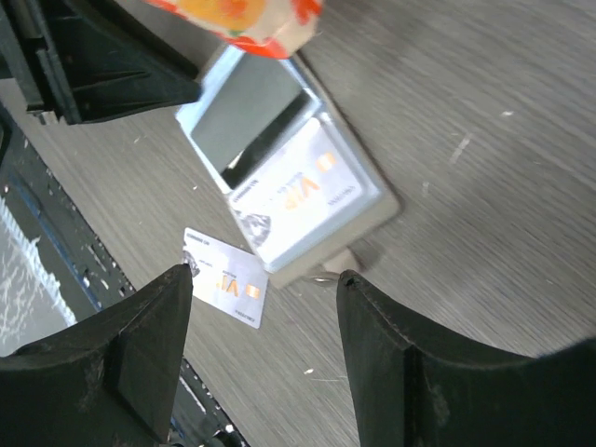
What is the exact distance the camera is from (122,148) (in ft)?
1.145

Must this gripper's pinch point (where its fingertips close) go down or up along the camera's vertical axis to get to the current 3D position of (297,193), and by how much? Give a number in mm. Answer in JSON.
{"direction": "up", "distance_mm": 38}

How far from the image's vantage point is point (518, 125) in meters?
0.194

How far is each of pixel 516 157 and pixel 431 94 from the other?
5.1 centimetres

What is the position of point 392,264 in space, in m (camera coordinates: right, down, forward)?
(0.054, 0.023, 0.234)

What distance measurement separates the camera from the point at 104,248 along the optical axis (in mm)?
385

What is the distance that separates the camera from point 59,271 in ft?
1.405

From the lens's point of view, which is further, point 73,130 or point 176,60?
point 73,130

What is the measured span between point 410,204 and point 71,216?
0.353 metres

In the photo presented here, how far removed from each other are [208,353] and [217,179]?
145 millimetres

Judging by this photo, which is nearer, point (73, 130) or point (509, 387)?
point (509, 387)

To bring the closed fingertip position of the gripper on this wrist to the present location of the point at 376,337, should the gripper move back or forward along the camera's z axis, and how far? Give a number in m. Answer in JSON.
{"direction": "back", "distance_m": 0.053}

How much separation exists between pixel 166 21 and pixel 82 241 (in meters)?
0.236

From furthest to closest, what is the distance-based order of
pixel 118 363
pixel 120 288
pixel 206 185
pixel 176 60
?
pixel 120 288, pixel 206 185, pixel 176 60, pixel 118 363

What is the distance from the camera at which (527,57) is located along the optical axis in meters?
0.188

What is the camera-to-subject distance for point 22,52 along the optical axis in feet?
0.684

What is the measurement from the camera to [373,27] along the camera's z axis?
8.71 inches

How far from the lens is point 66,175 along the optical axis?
1.323 feet

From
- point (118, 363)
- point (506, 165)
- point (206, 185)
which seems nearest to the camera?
point (118, 363)

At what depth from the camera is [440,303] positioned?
8.79 inches

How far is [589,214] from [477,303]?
0.064m

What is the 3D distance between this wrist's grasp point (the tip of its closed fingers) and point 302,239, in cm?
10.7

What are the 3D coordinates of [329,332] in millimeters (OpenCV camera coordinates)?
(20, 71, 262)

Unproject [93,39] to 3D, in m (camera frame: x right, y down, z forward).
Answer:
(-0.119, -0.107, 0.227)

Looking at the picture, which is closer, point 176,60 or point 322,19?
point 322,19

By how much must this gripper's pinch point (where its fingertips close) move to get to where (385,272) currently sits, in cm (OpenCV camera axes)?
(6.3, 0.8, 8.8)

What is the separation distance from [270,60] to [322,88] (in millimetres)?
38
